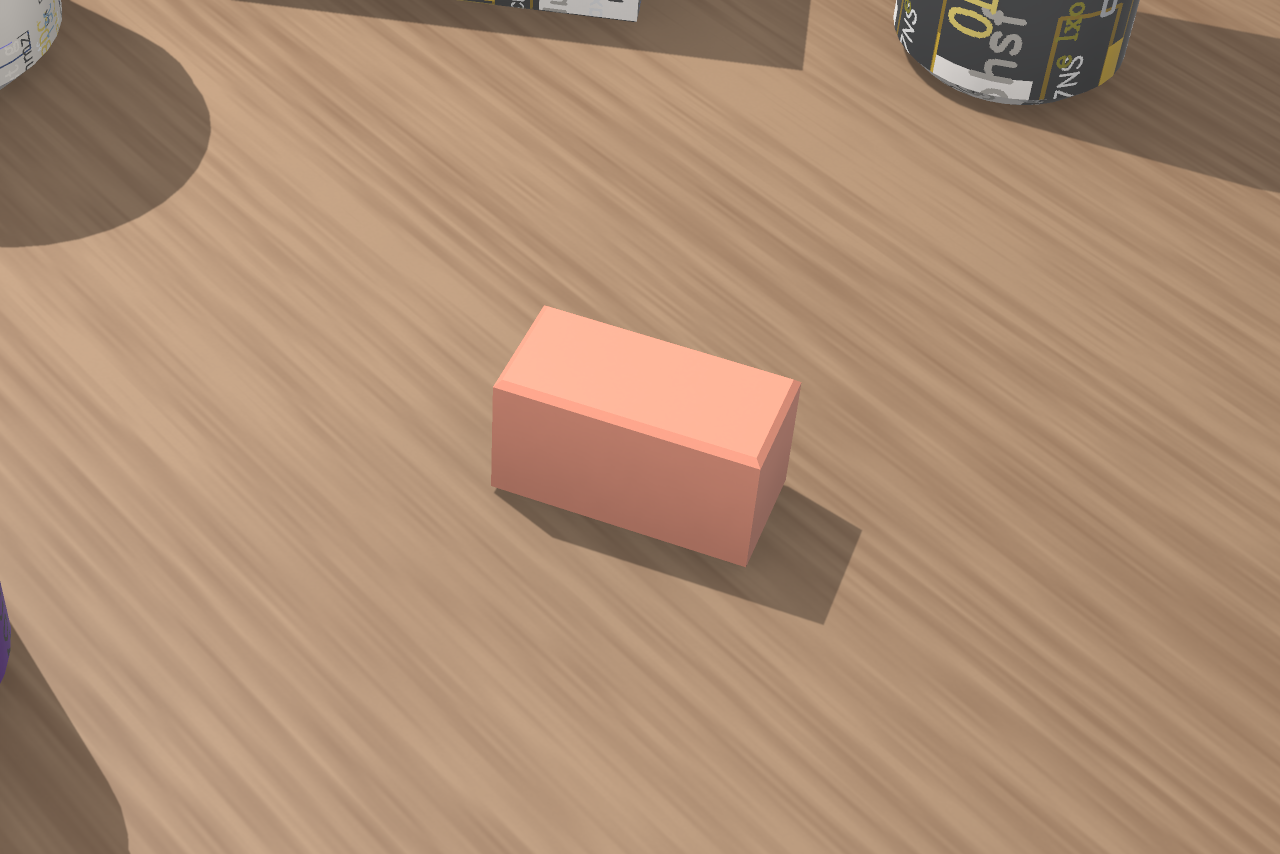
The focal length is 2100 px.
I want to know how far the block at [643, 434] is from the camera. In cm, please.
around 41.0 cm
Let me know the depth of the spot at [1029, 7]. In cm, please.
around 51.8 cm
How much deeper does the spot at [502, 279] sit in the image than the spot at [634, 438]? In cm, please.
around 7.3 cm
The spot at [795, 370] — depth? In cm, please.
around 46.9 cm
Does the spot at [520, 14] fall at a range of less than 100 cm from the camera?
yep
